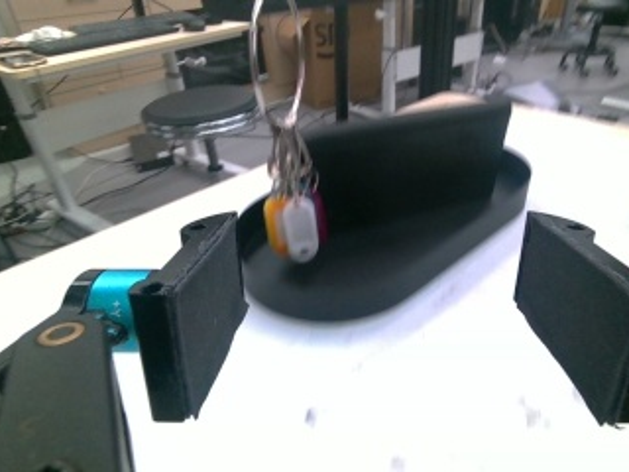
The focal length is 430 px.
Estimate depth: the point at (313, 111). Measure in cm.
264.5
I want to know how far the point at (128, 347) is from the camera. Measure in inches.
3.1
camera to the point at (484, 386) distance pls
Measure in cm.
23.1
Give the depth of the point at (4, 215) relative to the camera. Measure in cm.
178.9
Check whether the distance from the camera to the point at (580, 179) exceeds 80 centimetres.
no
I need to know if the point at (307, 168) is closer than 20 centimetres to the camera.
no
